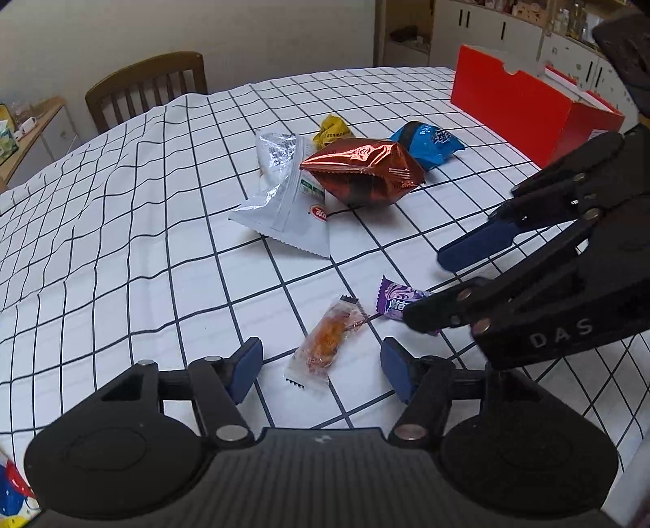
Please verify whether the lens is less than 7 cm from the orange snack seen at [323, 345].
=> no
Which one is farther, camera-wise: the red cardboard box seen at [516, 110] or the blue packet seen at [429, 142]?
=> The red cardboard box is further.
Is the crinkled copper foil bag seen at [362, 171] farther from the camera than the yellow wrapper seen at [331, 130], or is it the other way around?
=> The yellow wrapper.
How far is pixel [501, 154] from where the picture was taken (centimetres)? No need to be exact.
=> 31 cm, roughly.
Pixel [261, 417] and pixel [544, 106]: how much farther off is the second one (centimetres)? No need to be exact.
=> Pixel [544, 106] is farther by 10 cm.
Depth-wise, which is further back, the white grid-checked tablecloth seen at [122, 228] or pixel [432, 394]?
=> The white grid-checked tablecloth seen at [122, 228] is further away.
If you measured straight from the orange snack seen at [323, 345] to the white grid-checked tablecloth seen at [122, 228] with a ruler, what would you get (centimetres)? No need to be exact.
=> That's roughly 22 cm.
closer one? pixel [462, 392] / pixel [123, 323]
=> That's pixel [462, 392].
